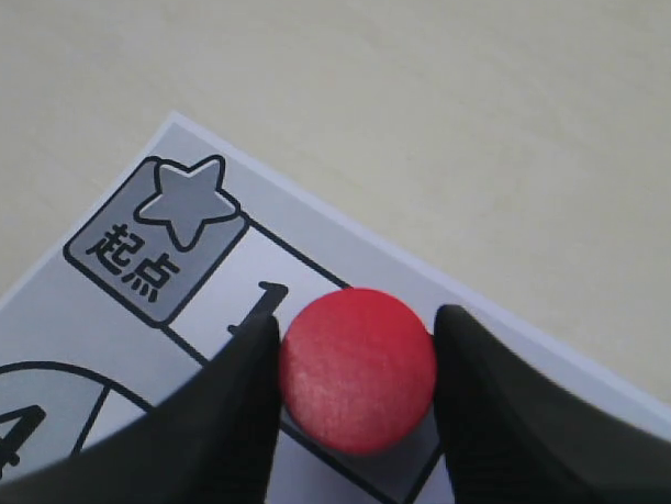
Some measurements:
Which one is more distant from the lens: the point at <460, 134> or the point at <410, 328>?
the point at <460, 134>

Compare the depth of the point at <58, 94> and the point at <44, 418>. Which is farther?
the point at <58, 94>

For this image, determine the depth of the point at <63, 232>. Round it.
20 centimetres

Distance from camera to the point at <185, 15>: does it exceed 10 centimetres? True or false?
true

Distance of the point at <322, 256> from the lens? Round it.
19 centimetres

